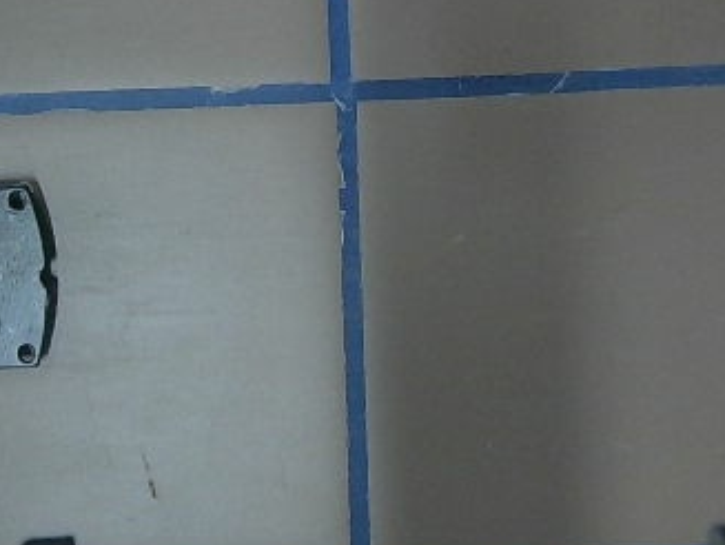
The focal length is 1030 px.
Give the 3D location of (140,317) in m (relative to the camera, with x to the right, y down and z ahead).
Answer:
(-0.109, 0.022, 0.503)

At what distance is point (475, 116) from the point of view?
1.613ft

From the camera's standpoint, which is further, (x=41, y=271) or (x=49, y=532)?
(x=49, y=532)

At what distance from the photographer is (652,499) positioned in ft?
1.75

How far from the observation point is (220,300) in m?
0.50

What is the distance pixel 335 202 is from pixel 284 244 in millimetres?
32

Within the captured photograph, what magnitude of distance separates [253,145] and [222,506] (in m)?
0.18

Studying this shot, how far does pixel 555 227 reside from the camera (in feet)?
1.65

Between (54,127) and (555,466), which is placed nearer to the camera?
(54,127)

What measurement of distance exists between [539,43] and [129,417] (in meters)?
0.27

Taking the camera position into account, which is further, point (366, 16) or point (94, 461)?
point (94, 461)

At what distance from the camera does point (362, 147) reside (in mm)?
492

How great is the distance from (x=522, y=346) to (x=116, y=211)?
0.21 m

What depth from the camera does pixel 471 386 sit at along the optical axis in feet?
1.70

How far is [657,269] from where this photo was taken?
51.0 centimetres

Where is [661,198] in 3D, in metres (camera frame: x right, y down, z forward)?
(0.144, -0.036, 0.503)

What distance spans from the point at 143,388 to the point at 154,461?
0.124 ft

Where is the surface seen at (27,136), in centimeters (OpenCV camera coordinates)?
(-16.1, -6.5, 48.4)

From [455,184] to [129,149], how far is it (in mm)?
158

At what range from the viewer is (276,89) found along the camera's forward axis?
0.48 m

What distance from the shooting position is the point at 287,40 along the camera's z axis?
481mm
